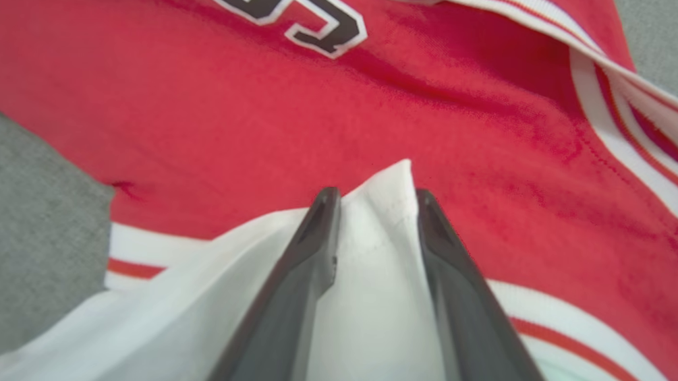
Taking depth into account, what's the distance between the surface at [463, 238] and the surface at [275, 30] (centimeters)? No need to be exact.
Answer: 9 centimeters
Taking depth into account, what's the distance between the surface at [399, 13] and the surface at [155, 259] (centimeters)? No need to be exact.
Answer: 11 centimeters
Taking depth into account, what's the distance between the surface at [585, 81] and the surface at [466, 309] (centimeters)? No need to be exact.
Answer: 9 centimeters
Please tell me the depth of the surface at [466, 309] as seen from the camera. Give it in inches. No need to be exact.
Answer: 3 inches
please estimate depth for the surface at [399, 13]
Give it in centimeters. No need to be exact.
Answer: 10 centimeters
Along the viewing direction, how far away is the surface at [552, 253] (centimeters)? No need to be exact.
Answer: 10 centimeters
